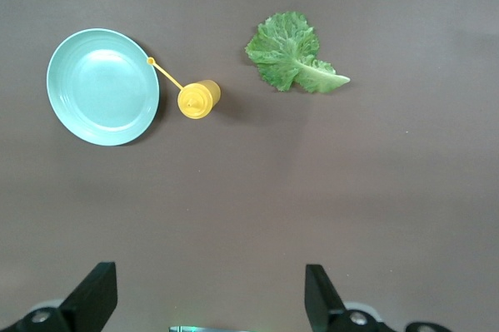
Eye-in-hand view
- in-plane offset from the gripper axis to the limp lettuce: right 4.2 in, up 7.2 in
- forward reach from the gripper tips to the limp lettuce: 15.2 in
